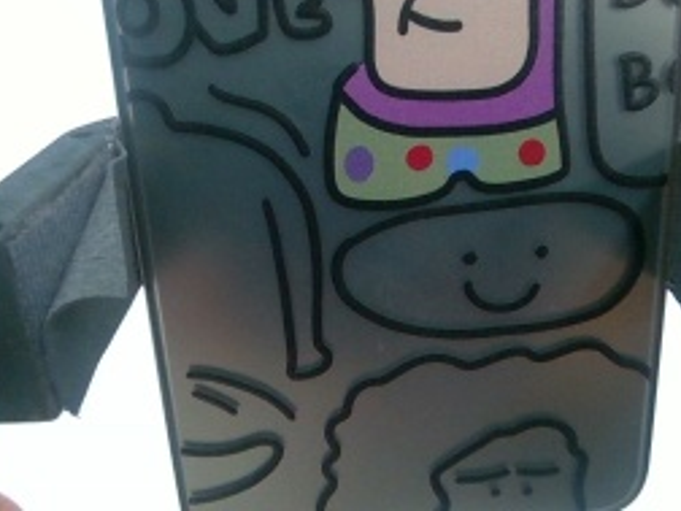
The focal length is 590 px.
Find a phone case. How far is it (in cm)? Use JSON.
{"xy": [395, 25], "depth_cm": 7.2}
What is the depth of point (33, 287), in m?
0.066
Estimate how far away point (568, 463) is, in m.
0.091
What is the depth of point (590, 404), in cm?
8.8
